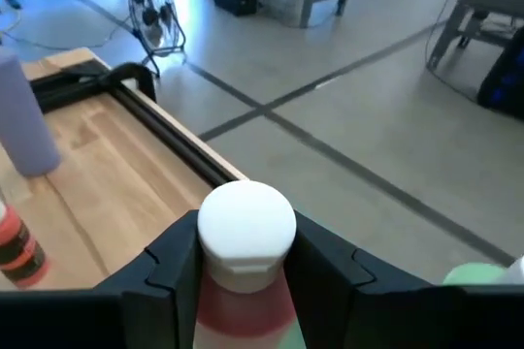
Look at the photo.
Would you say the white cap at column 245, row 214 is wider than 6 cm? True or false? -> false
